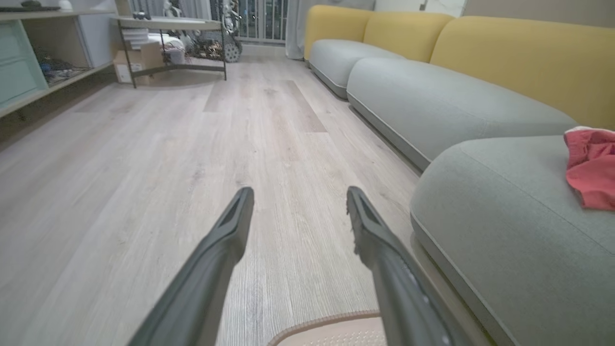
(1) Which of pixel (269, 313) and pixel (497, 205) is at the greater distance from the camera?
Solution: That's pixel (269, 313).
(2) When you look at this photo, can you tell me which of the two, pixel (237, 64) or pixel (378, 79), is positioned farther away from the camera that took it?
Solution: Pixel (237, 64) lies farther out.
